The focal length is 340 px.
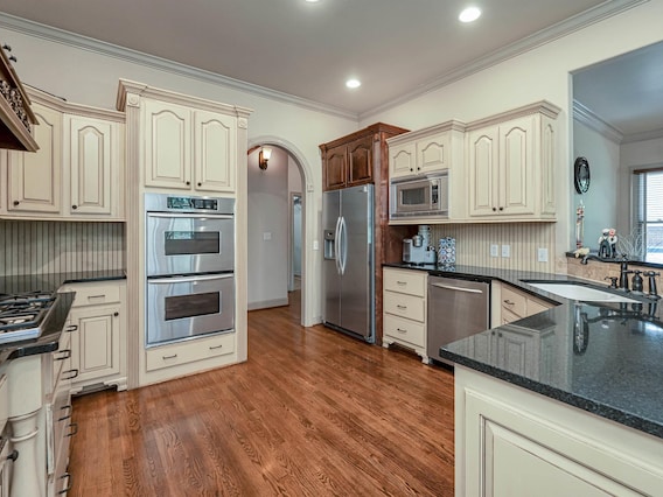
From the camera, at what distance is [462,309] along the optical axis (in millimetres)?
2937

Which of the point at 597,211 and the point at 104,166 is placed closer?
the point at 104,166

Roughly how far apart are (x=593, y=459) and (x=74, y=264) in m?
3.67

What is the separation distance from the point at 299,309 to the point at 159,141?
11.3 ft

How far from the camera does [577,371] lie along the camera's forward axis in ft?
2.69

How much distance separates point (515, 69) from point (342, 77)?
175 centimetres

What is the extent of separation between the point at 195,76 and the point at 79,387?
313 centimetres

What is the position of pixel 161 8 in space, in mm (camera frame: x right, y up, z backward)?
(-1311, 1858, -2691)

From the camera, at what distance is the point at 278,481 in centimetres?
175

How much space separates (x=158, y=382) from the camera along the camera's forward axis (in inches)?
114

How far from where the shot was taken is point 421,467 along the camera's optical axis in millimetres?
1809

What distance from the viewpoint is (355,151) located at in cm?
405

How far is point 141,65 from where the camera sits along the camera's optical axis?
3.44 meters

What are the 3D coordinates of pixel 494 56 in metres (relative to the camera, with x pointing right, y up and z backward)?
(1.59, 1.87, -3.27)

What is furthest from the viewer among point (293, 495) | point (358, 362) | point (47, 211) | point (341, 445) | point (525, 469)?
point (358, 362)

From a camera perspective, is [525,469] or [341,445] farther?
[341,445]

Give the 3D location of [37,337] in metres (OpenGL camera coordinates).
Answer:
(-1.05, -0.32, -1.26)

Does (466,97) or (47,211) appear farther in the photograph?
(466,97)

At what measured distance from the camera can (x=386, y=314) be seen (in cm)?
374

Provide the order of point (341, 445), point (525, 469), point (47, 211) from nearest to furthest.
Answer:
1. point (525, 469)
2. point (341, 445)
3. point (47, 211)

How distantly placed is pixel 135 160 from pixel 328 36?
1948mm

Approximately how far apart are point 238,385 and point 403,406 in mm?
1335

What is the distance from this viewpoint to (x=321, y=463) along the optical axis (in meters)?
1.87
